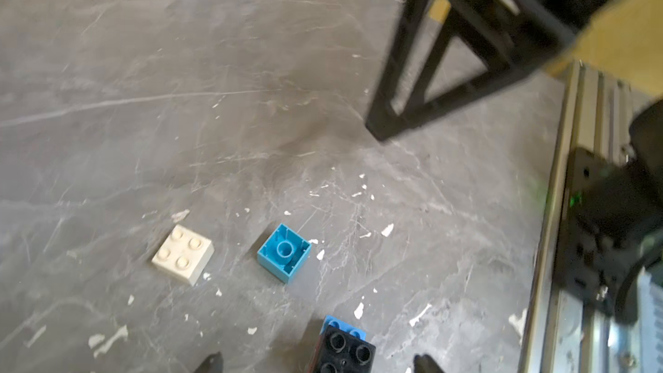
**Question:** Where would the white brick near [181, 255] land, bottom or top, once the image is given a quarter-turn clockwise?
**Answer:** top

**Question:** After turning the image 90 degrees clockwise, is the white brick near [181, 255] above or below the light blue brick near [284, 253]?
**Answer:** above

